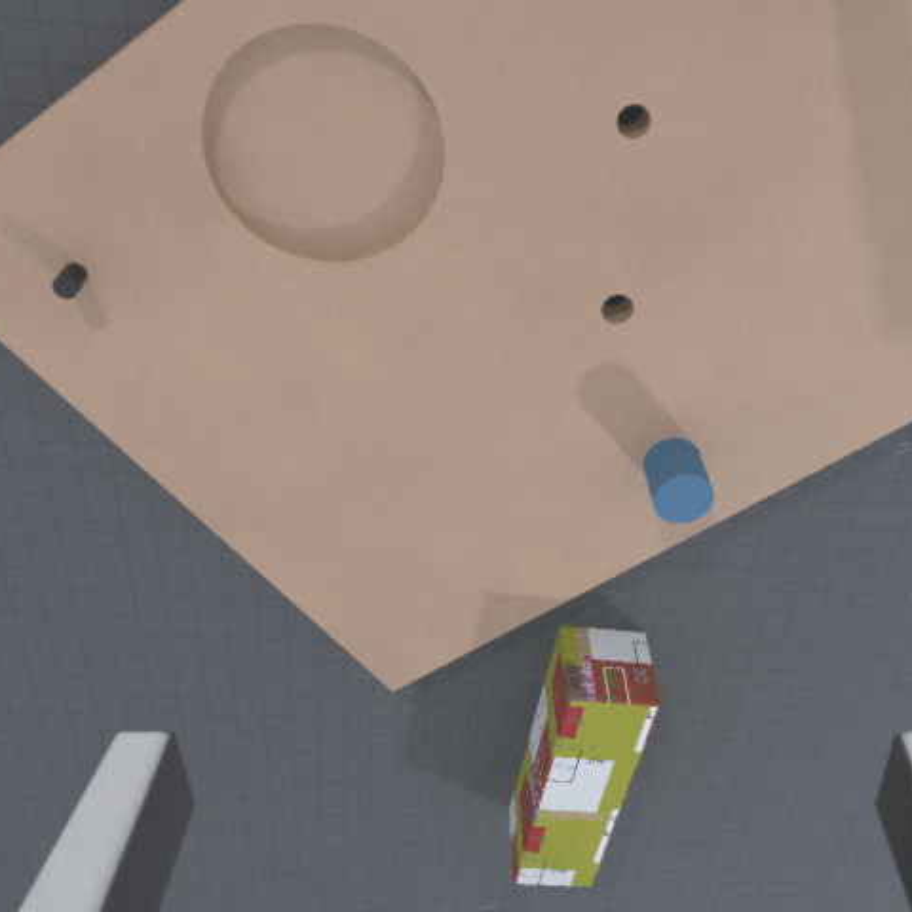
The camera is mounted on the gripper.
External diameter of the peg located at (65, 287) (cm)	0.5 cm
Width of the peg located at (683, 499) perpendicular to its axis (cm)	1.5 cm
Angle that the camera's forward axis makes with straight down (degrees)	35°
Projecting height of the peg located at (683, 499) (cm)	1.6 cm
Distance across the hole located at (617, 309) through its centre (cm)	0.7 cm
